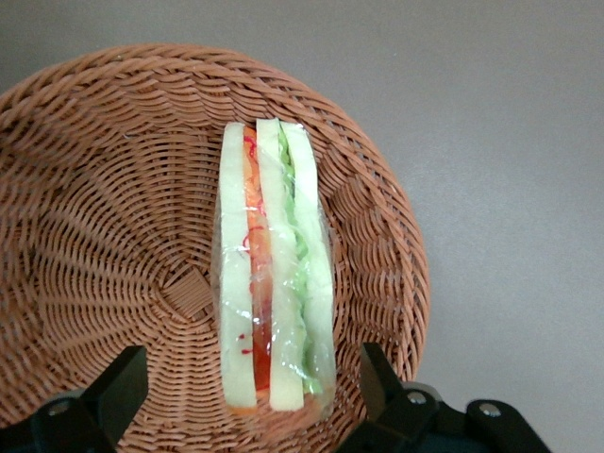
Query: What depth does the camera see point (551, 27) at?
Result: approximately 9.8 in
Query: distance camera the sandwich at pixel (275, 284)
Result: approximately 5.8 in
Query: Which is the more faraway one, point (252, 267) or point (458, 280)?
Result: point (458, 280)
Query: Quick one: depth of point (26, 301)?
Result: approximately 9.6 in
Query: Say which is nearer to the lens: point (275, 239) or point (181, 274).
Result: point (275, 239)
